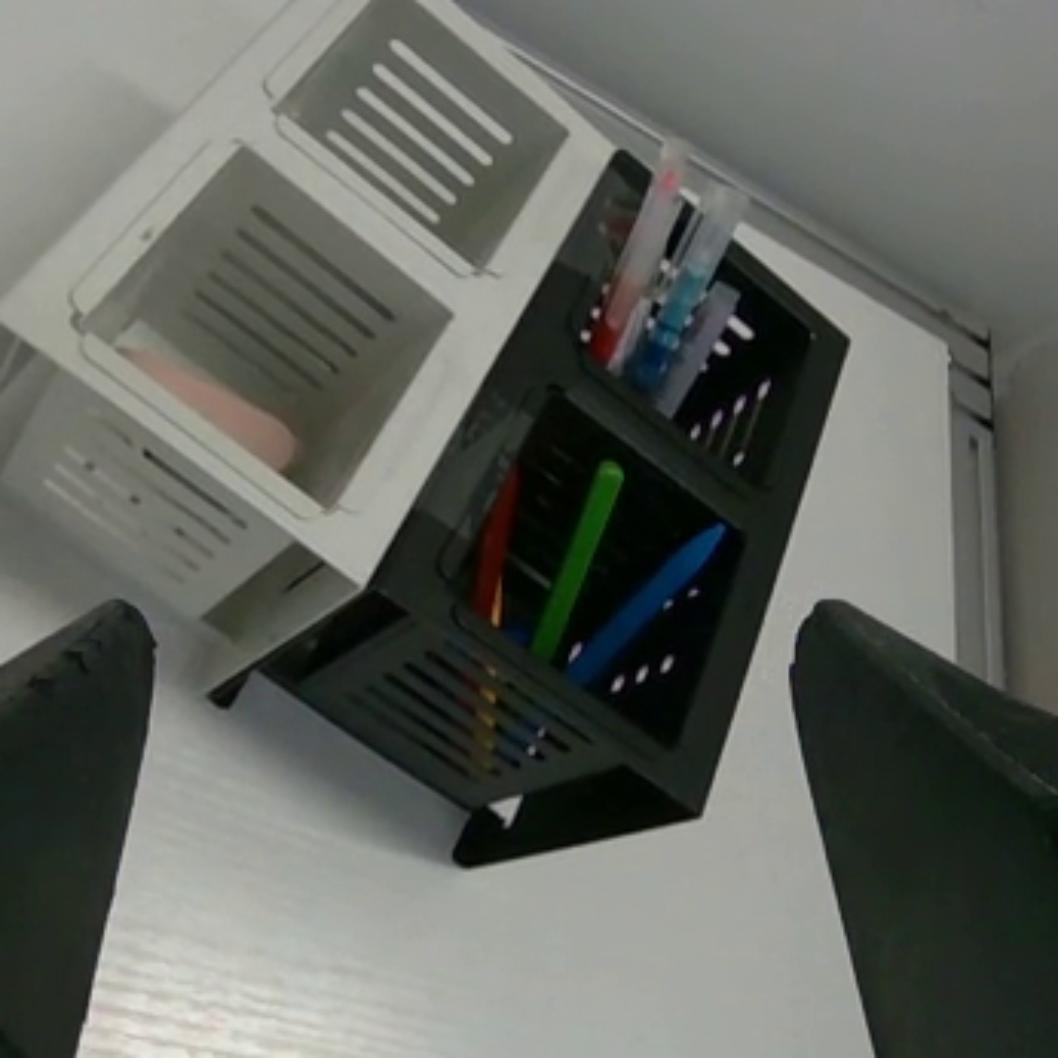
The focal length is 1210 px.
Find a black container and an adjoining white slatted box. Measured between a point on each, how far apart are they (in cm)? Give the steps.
Black container: pixel (414, 668), depth ≈ 33.8 cm
Adjoining white slatted box: pixel (331, 240), depth ≈ 33.2 cm
Gap in the image plane ≈ 12.1 cm
Depth gap = 33.8 − 33.2 = 0.6 cm
Total distance = √(gap in the image plane² + depth gap²) = √(12.1² + 0.6²) = 12.1 cm
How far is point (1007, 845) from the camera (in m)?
0.088
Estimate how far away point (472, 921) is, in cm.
40.3
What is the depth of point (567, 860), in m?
0.430
